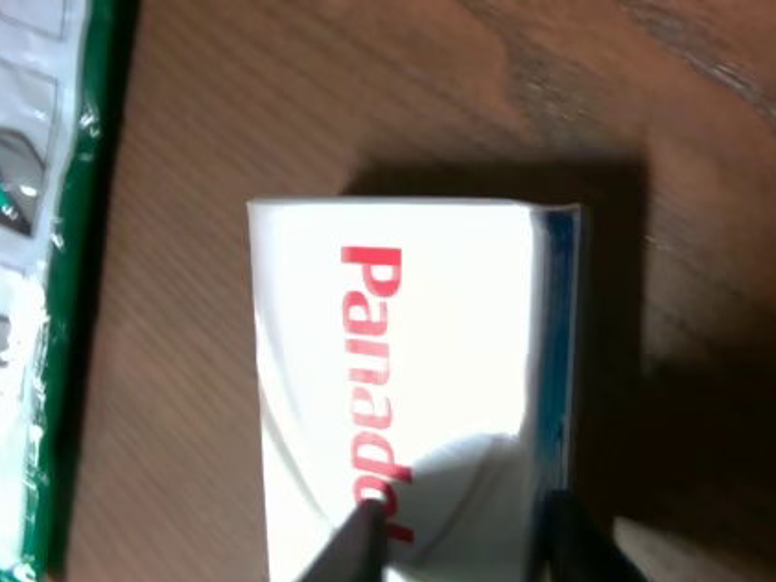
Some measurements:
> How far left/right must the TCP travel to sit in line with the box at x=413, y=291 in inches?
0.2 left
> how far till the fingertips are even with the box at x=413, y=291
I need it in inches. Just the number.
0.3
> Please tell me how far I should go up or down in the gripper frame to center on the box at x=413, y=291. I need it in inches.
1.6 up
